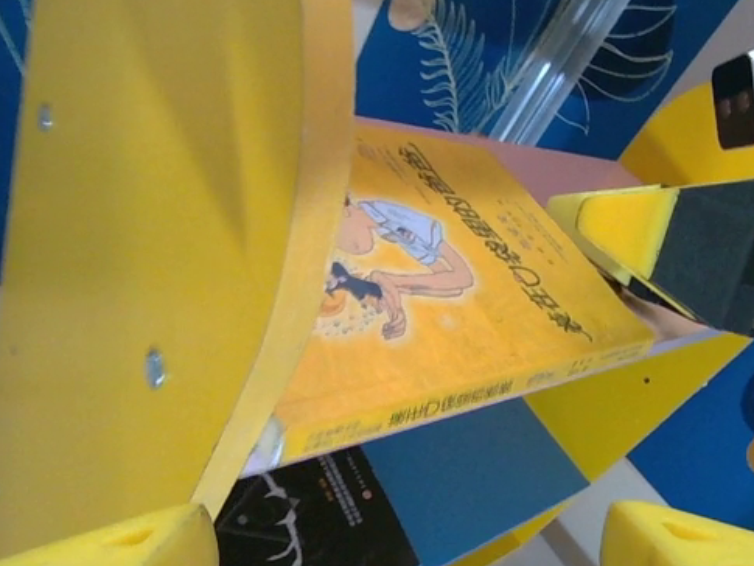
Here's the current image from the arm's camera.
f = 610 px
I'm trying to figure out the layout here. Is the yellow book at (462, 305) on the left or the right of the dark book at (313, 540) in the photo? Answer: right
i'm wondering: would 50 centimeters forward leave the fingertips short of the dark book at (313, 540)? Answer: no
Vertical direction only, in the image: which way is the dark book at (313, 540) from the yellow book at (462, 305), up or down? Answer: down
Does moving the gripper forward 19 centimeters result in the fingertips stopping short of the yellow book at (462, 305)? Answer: no
